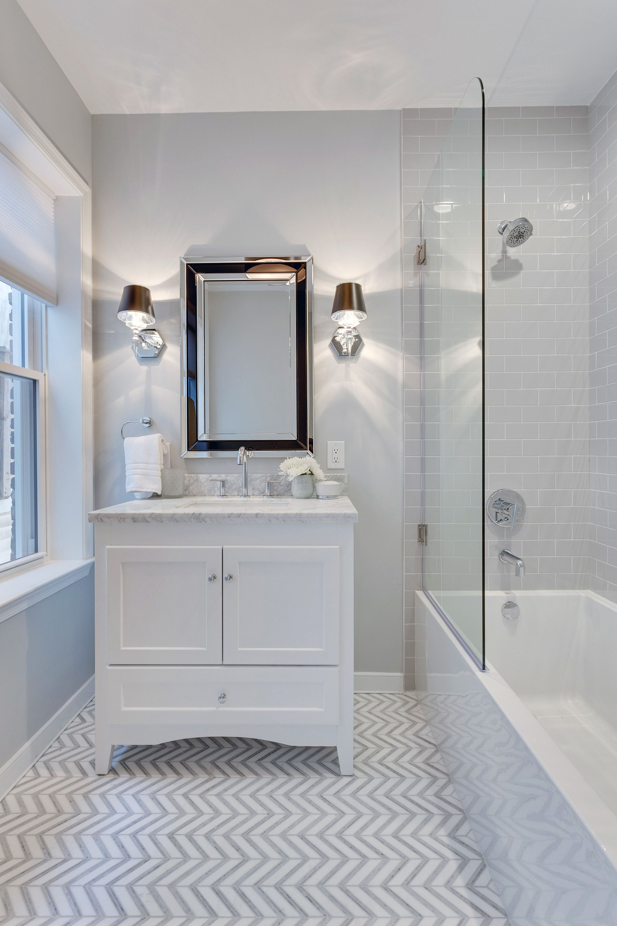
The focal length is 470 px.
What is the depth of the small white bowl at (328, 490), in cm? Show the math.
Edge pixels: (315, 487), (341, 487)
True size: about 10.7 cm
Size in the image = 341 - 315 = 26 px
Distance from the camera = focal length * true size / size in the image = 470 * 10.7 / 26 = 193.4 cm
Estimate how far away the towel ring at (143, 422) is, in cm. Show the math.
Edge pixels: (120, 434), (151, 418)
True size: about 15.5 cm
Size in the image = sqrt((151 - 120)^2 + (434 - 418)^2) = 35 px
Distance from the camera = focal length * true size / size in the image = 470 * 15.5 / 35 = 208.1 cm
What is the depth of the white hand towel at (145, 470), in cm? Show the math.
Edge pixels: (145, 435), (145, 497)
True size: about 25.9 cm
Size in the image = 497 - 435 = 62 px
Distance from the camera = focal length * true size / size in the image = 470 * 25.9 / 62 = 196.3 cm
